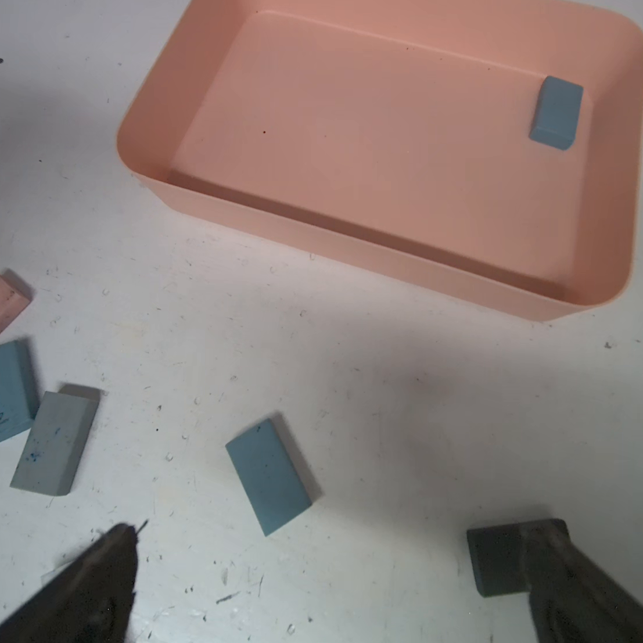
Q: How long is a straight line from the fingertips to the shallow salmon-pink plastic storage box at pixel column 329, row 120? (in meters) Round it.
A: 0.24
Q: Compute the displacement from the fingertips to the blue eraser at pixel column 561, row 94 in the end-effector frame. (in meters) Round it.
A: 0.15 right, 0.10 up, 0.23 forward
Q: Before grasping the blue-grey eraser at pixel column 4, row 384, does the gripper need to go left?
A: Yes.
Q: Is the blue-grey eraser at pixel column 4, row 384 beyond where the jaws end up after a 0.047 meters advance along their pointing direction?
A: Yes.
